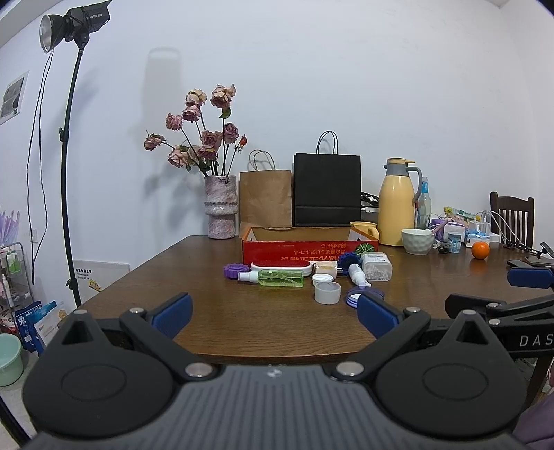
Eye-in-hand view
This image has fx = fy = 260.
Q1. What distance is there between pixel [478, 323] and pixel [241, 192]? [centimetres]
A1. Somewhere around 98.8 cm.

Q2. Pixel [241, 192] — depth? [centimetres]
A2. Maybe 101.7 cm.

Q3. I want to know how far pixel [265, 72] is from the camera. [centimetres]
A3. That's 96.6 cm.

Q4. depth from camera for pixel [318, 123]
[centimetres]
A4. 100.0 cm.

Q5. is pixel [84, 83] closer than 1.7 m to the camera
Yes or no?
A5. Yes.

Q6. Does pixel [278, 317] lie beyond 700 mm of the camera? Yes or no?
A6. No.

